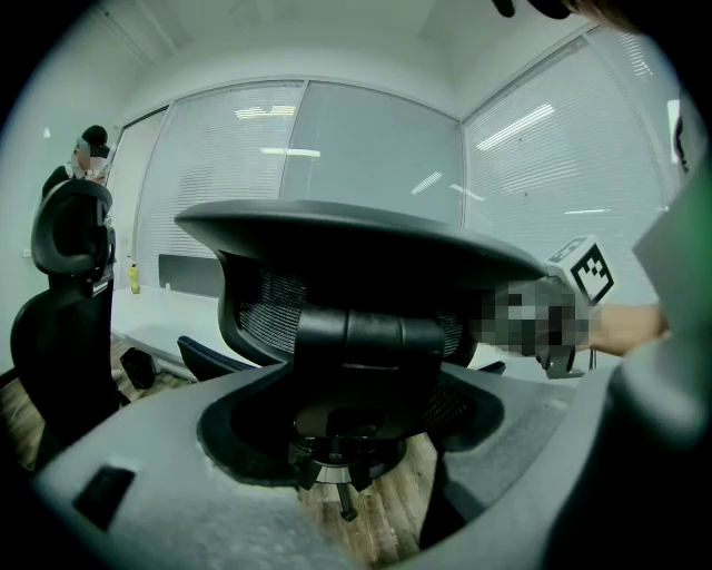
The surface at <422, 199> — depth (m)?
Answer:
1.007 m
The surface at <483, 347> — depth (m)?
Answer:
0.653 m
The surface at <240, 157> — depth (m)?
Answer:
0.781 m
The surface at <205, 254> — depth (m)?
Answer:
0.832 m
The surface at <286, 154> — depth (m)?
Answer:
0.832 m
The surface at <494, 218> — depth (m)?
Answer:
0.805 m
